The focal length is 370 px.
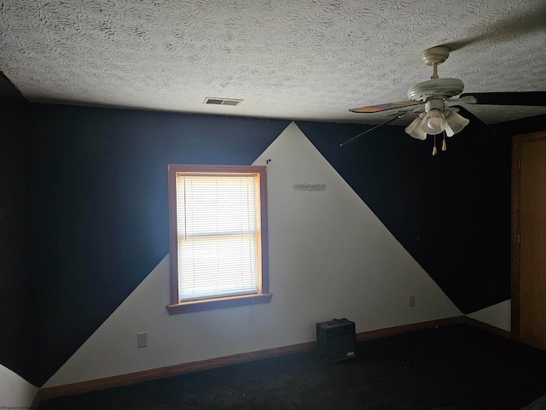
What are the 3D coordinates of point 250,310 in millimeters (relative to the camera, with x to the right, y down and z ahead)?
(-218, 1014, 3553)

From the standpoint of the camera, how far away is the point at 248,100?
2906 mm

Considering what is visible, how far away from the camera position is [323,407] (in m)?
2.77

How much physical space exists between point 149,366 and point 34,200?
65.7 inches

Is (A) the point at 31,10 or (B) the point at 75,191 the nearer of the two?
(A) the point at 31,10

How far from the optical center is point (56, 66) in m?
2.04

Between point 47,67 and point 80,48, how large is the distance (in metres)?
0.43

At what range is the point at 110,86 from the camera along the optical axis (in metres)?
2.46

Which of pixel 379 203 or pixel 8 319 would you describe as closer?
pixel 8 319

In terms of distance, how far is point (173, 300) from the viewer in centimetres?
326

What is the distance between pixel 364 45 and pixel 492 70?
3.22 feet

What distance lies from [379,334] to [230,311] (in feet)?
5.72

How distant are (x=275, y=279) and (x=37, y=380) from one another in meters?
2.11

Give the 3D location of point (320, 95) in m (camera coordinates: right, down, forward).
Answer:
(0.36, -0.83, 2.78)

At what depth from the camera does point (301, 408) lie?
2.75m

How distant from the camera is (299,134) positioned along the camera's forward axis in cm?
374

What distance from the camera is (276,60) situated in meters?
2.01

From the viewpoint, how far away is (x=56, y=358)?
2.94m

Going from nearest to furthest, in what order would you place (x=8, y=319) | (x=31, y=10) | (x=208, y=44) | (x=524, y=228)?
(x=31, y=10), (x=208, y=44), (x=8, y=319), (x=524, y=228)

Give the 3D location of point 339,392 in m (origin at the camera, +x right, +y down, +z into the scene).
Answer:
(0.54, 1.51, 2.97)

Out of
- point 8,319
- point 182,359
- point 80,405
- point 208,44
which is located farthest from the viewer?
point 182,359

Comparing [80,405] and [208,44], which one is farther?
[80,405]

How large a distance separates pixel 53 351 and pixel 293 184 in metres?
2.50
